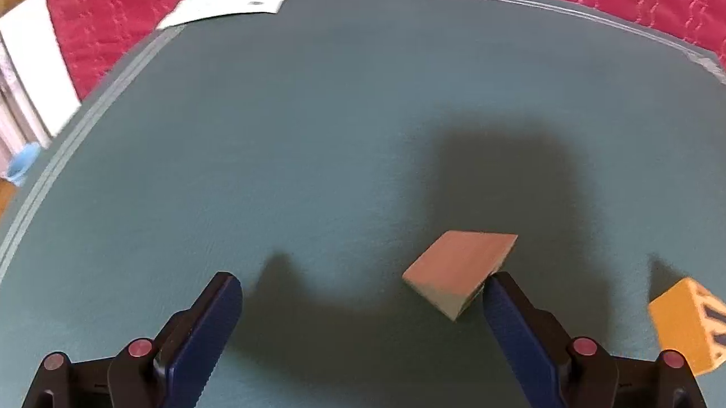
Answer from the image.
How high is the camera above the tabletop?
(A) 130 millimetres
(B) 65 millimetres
(A)
